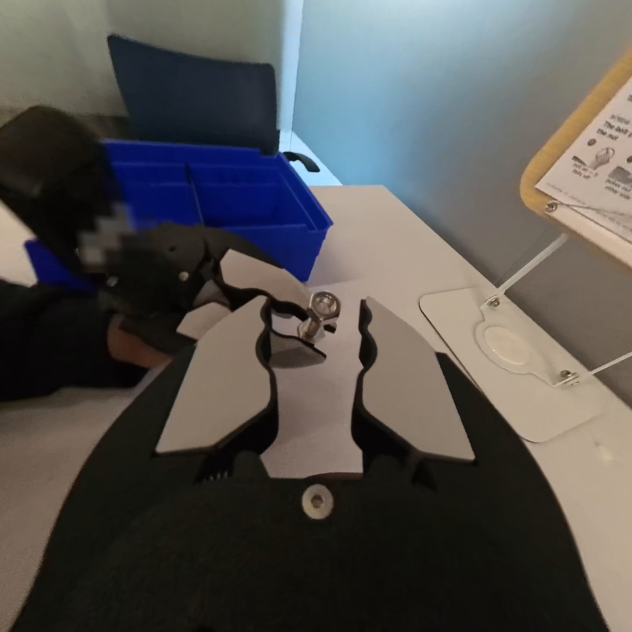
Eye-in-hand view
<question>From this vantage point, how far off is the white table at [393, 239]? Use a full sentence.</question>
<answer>Judging by eye, the white table at [393, 239] is 20.1 inches from the camera.</answer>
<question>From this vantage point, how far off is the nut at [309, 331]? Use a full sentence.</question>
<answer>Judging by eye, the nut at [309, 331] is 6.3 inches from the camera.</answer>
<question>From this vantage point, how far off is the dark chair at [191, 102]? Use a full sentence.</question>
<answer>Judging by eye, the dark chair at [191, 102] is 32.7 inches from the camera.</answer>
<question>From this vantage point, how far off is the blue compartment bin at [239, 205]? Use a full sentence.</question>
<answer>Judging by eye, the blue compartment bin at [239, 205] is 17.6 inches from the camera.</answer>
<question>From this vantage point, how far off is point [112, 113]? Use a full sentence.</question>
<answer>Judging by eye, point [112, 113] is 35.9 inches from the camera.</answer>
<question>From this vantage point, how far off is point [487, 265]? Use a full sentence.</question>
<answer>Judging by eye, point [487, 265] is 19.5 inches from the camera.</answer>
